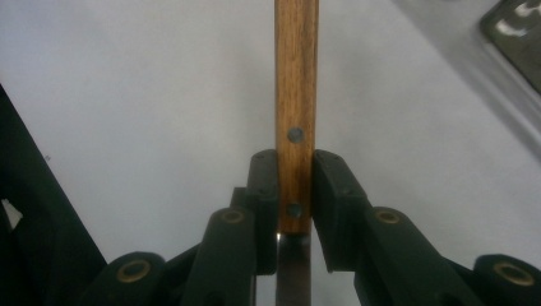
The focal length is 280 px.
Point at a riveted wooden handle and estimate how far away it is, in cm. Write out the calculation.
Location: (294, 149)
Endpoints: (276, 116), (314, 116)
Span in the image = 314 - 276 = 38 px
Real span: about 1.1 cm
Depth = focal length * real span / span in the image = 280 * 1.1 / 38 = 8.1 cm
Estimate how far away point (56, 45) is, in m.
0.167
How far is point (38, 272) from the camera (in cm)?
14.8
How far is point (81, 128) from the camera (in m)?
0.158
